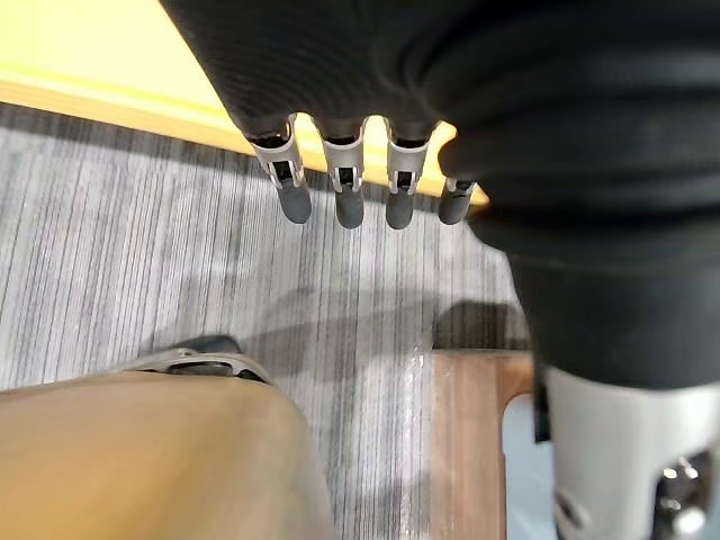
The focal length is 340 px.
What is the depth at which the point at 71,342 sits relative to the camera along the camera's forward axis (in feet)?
1.552

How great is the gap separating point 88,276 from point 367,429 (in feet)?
1.554

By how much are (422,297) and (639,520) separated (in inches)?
21.86

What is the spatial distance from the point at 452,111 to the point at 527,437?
45.2cm

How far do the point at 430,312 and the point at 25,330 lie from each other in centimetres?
59.8

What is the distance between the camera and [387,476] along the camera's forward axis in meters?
0.558

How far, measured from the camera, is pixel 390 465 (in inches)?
22.14

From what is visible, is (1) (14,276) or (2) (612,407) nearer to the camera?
(2) (612,407)

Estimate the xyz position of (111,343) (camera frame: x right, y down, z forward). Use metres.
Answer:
(-0.370, 0.091, 0.486)

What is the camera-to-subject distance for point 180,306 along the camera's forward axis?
20.10 inches

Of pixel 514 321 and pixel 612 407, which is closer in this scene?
pixel 612 407

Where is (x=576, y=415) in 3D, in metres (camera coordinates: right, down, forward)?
(0.039, 0.026, 0.065)

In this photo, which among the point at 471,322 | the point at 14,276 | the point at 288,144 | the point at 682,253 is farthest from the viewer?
the point at 471,322

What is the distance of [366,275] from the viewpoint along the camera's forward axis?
1.932ft

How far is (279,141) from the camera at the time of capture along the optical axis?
0.125 metres

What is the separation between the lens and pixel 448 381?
572mm

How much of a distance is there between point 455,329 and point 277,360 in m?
0.317

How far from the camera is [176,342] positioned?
0.506m

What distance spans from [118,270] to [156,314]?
0.082m

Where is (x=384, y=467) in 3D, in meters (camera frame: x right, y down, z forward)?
(0.021, 0.307, 0.558)

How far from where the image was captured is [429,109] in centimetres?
7.3

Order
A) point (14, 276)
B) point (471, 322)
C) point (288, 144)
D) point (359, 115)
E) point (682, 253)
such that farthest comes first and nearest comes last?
point (471, 322), point (14, 276), point (288, 144), point (359, 115), point (682, 253)

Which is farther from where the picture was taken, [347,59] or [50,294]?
[50,294]
